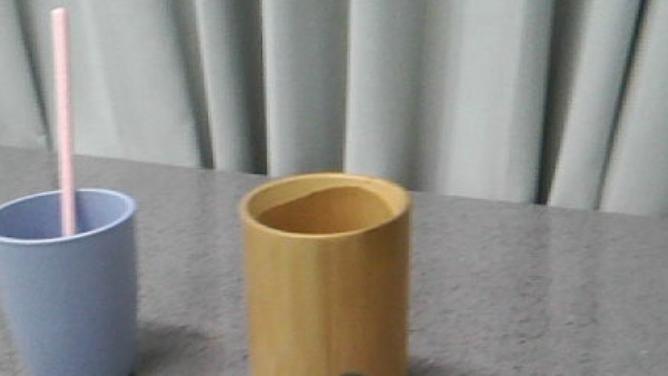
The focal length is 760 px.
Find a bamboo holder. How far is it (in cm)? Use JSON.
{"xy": [310, 259], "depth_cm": 31.7}
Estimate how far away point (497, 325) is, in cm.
49.7
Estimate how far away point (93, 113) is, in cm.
84.8
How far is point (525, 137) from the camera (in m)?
0.68
